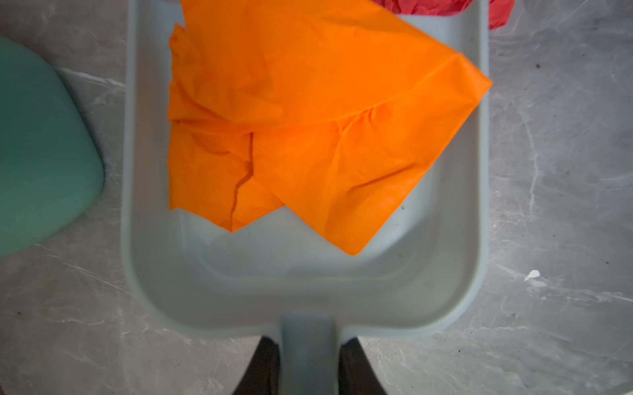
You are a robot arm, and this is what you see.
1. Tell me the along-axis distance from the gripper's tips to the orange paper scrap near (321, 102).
That'd be 0.017 metres.
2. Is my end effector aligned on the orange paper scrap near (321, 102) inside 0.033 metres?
No.
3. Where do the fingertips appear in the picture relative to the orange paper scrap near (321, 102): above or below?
In the picture, the fingertips are below the orange paper scrap near (321, 102).
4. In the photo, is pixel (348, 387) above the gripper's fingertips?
No.
